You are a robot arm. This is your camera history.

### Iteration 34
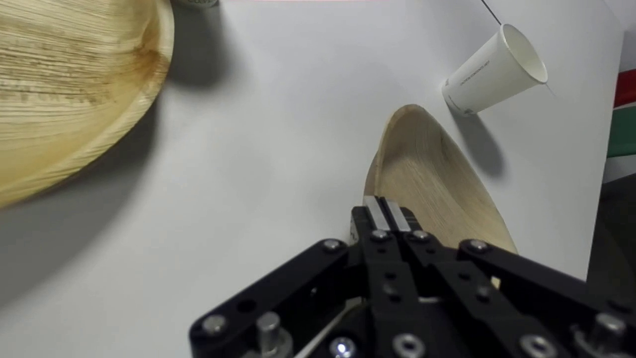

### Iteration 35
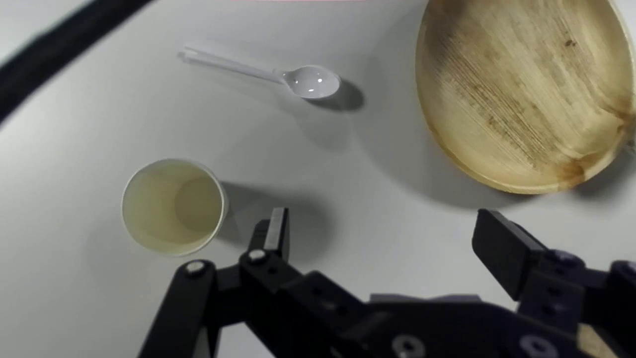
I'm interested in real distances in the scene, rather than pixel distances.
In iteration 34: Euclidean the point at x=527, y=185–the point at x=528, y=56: 17 cm
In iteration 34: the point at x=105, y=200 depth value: 18 cm
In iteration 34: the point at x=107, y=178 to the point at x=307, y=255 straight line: 14 cm
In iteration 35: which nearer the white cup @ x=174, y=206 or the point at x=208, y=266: The point at x=208, y=266
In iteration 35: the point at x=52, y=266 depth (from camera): 34 cm
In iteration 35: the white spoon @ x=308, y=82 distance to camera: 35 cm
